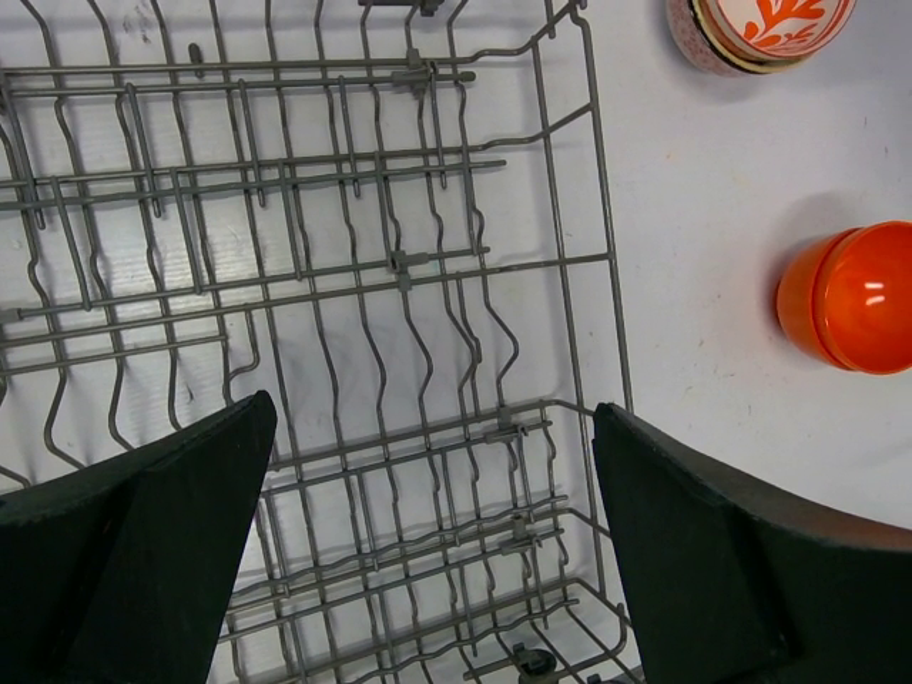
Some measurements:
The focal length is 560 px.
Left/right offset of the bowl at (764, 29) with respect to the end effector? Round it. 22 centimeters right to line up with the bowl at (764, 29).
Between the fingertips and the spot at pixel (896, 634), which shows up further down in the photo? In the photo, the spot at pixel (896, 634) appears further down.
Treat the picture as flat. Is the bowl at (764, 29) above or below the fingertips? The bowl at (764, 29) appears above the fingertips in the picture.
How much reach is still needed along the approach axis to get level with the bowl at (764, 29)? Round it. Roughly 34 centimeters ahead of the tips.
